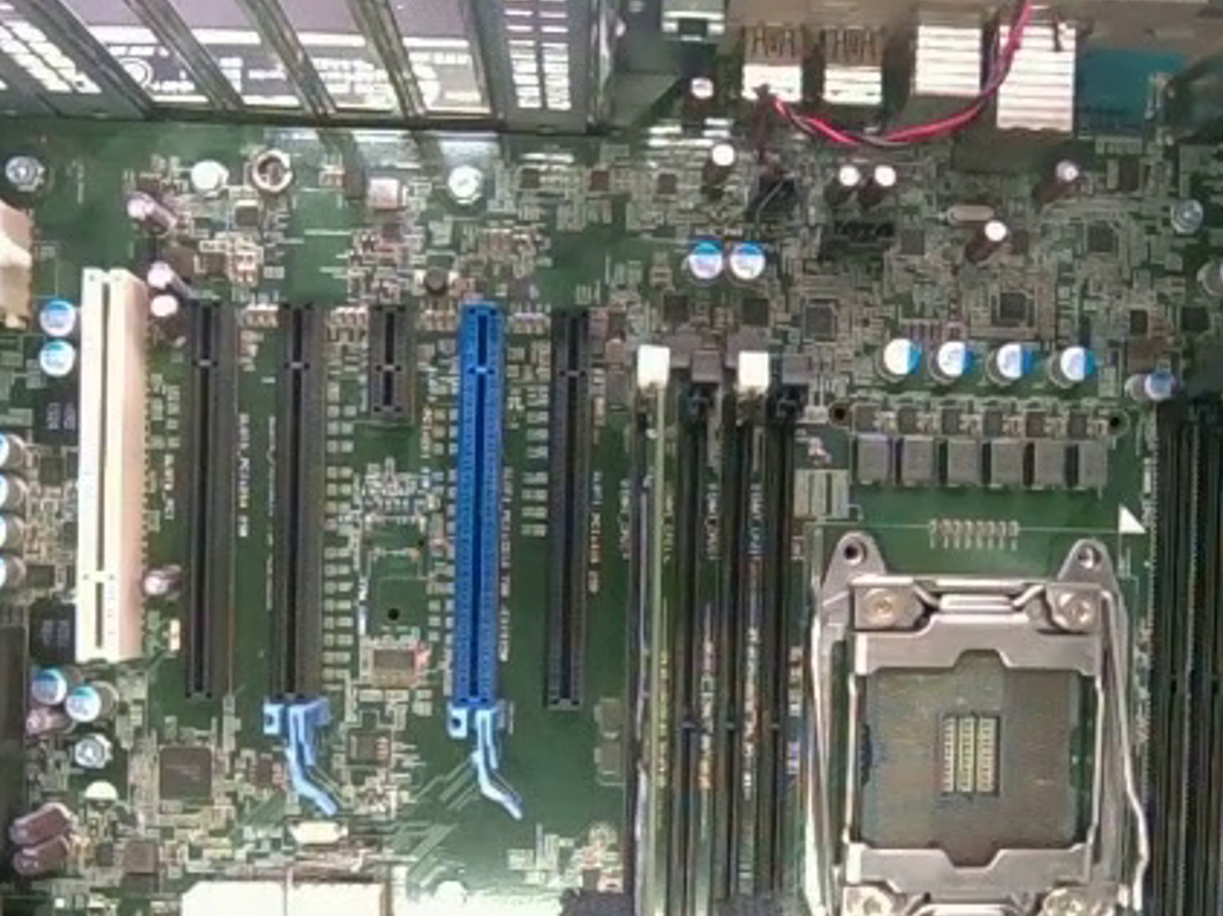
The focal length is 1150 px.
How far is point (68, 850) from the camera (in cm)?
26.3
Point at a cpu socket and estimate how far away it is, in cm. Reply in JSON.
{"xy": [966, 769], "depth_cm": 26.8}
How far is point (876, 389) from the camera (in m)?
0.27
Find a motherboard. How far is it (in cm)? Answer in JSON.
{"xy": [691, 514], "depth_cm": 26.6}
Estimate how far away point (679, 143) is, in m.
0.27
